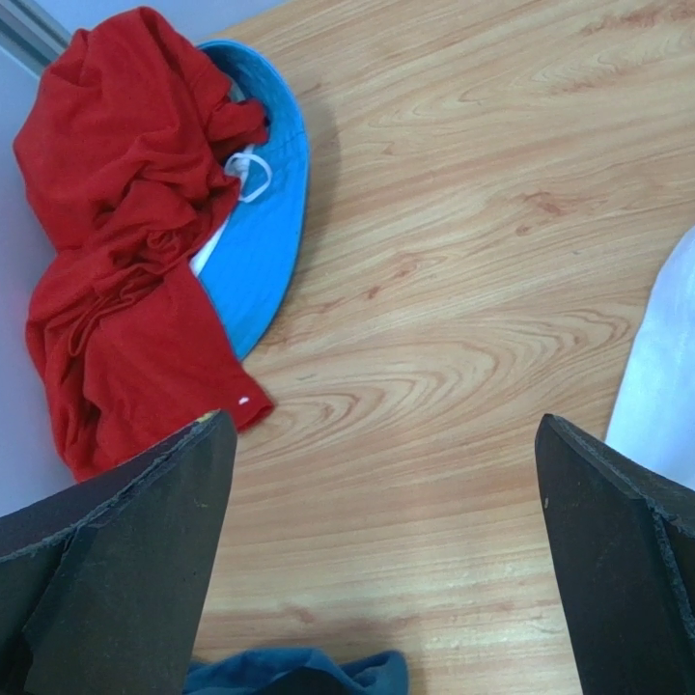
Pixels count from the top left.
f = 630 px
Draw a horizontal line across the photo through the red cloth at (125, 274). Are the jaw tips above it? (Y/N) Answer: N
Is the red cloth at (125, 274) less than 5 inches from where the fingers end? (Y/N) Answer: N
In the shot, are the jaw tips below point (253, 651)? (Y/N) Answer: N
